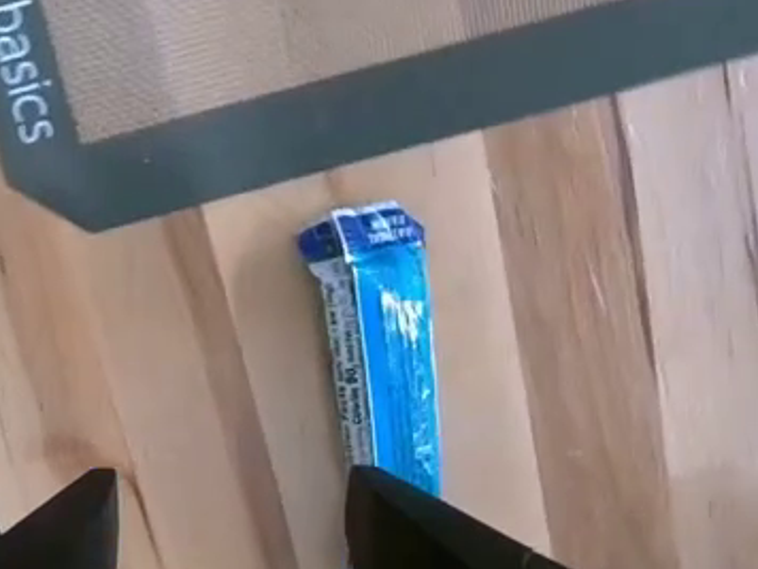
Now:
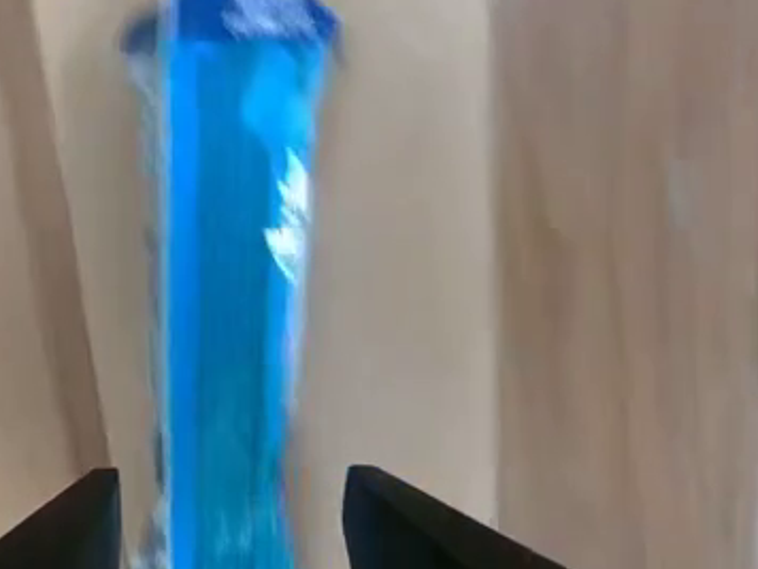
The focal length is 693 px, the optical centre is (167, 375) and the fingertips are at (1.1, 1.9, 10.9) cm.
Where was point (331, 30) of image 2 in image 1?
[422, 233]
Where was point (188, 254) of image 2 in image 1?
[379, 385]
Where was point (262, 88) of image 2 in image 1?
[399, 273]
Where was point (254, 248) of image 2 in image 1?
[411, 377]
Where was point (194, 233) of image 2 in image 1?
[380, 371]
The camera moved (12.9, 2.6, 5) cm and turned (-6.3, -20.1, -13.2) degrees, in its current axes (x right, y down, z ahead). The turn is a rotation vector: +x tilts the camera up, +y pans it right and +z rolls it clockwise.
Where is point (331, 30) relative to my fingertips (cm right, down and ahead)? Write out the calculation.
Match in image 1: (422, 233)
Lens distortion: small
Corrected for the turn = (422, 233) rotated by (6.3, 20.1, 13.2) degrees = (813, 219)
Shift in x = 813 - 331 = 482 px
Pixels from centre = 813 - 167 = 646 px
Depth = (focal length * move right - pixels from centre * move ahead) / shift = (693 * 12.9 - 646 * 5) / 482 = (8939.7 - 3230) / 482 = 5709.7 / 482 = 11.8 cm
Right of the camera = (x - centre x) * depth / focal length = (331 - 167) * 11.8 / 693 = 2.8 cm
Down from the camera = (y - centre y) * depth / focal length = (30 - 375) * 11.8 / 693 = -5.9 cm
From the fingertips = (right, down, depth) - fingertips = (2.8, -5.9, 11.8) - (1.1, 1.9, 10.9) = (1.7, -7.8, 0.9) cm
Would the fingertips close on that exact spot? no
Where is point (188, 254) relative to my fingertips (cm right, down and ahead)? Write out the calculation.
Match in image 1: (379, 385)
Lens distortion: small
Corrected for the turn = (379, 385) rotated by (6.3, 20.1, 13.2) degrees = (689, 393)
Shift in x = 689 - 188 = 501 px
Pixels from centre = 689 - 167 = 522 px
Depth = (focal length * move right - pixels from centre * move ahead) / shift = (693 * 12.9 - 522 * 5) / 501 = (8939.7 - 2610) / 501 = 6329.7 / 501 = 12.6 cm
Right of the camera = (x - centre x) * depth / focal length = (188 - 167) * 12.6 / 693 = 0.4 cm
Down from the camera = (y - centre y) * depth / focal length = (254 - 375) * 12.6 / 693 = -2.2 cm
From the fingertips = (right, down, depth) - fingertips = (0.4, -2.2, 12.6) - (1.1, 1.9, 10.9) = (-0.7, -4.1, 1.7) cm
Would the fingertips close on that exact spot? no
